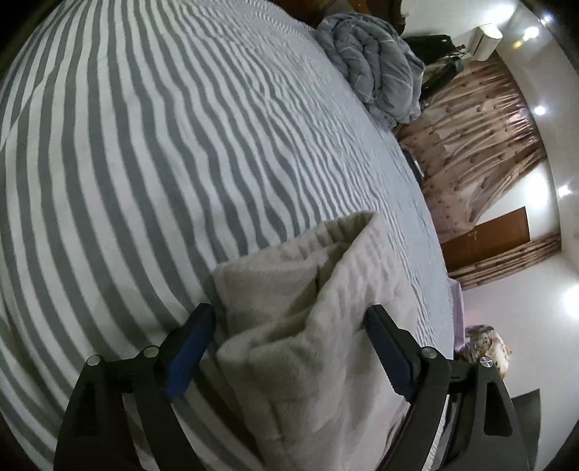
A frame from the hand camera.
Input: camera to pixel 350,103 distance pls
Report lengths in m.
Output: It's 0.43 m away.
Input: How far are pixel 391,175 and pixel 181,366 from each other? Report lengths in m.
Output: I get 0.53 m.
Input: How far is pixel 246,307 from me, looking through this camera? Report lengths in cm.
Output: 10 cm.
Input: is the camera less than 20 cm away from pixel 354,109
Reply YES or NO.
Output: NO
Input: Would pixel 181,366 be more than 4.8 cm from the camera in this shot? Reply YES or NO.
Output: YES
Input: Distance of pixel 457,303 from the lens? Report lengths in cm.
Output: That's 213 cm.
